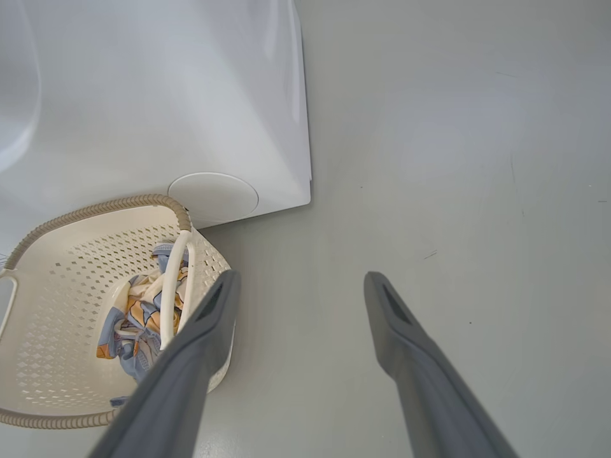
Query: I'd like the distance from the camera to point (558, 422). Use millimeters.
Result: 262 mm, roughly.
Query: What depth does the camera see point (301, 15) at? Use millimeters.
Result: I'd say 633 mm.
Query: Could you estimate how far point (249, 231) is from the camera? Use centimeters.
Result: 44.7 cm from the camera.
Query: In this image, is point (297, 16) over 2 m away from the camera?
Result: no
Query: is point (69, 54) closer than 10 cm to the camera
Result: no
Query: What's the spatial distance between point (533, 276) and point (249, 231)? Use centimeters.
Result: Estimated: 33.7 cm.
